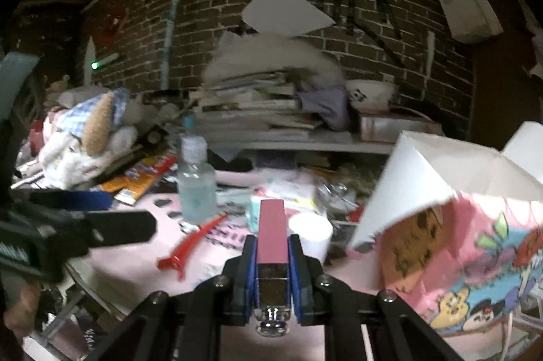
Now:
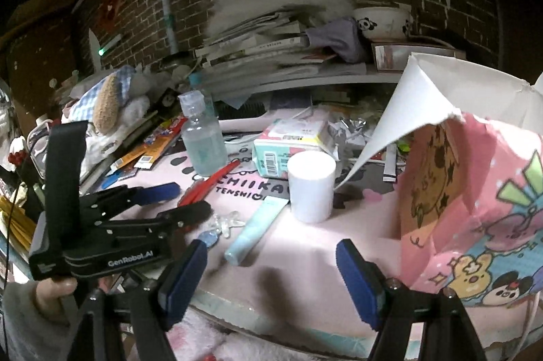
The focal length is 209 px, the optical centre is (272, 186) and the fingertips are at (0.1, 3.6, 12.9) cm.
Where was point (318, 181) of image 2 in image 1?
[319, 241]
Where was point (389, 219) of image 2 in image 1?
[373, 274]
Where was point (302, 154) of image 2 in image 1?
[301, 215]
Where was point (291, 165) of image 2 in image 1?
[293, 225]
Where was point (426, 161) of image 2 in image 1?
[407, 224]
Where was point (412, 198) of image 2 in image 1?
[395, 255]
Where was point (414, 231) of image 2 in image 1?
[399, 281]
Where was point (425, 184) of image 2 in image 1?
[408, 243]
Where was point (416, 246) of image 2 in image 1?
[402, 292]
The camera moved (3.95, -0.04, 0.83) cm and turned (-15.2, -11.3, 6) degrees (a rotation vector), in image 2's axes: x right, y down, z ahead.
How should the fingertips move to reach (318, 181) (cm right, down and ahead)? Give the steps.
Same point in image 1: (319, 241)
Lens distortion: small
Corrected for the turn = (319, 241) rotated by (15.2, 11.3, -6) degrees = (366, 178)
Disparity in x = 366 - 318 = 48 px
Pixels from centre = 366 - 272 = 94 px
Depth = (focal length × move right - pixels from centre × move ahead) / disparity = (209 × 3.95 - 94 × 0.83) / 48 = (825.55 - 78.02) / 48 = 747.53 / 48 = 15.6 cm
Right of the camera = (x - centre x) × depth / focal length = (318 - 272) × 15.6 / 209 = 3.4 cm
Down from the camera = (y - centre y) × depth / focal length = (181 - 186) × 15.6 / 209 = -0.4 cm
Offset = (right, down, depth) - fingertips = (3.4, -0.4, 15.6) - (0.1, 3.6, 12.9) = (3.3, -4.0, 2.7) cm
If I closed now, would that point be between the fingertips? no
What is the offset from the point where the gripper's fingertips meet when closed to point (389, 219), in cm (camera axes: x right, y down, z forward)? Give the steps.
Same point in image 1: (373, 274)
Lens distortion: too large to triangulate
Depth ≈ 17.0 cm
Right of the camera ≈ 10.8 cm
Down from the camera ≈ 3.1 cm
Offset = (right, down, depth) - fingertips = (10.8, 3.1, 17.0) - (0.1, 3.6, 12.9) = (10.7, -0.5, 4.1) cm
If I closed now, would that point be between the fingertips? no
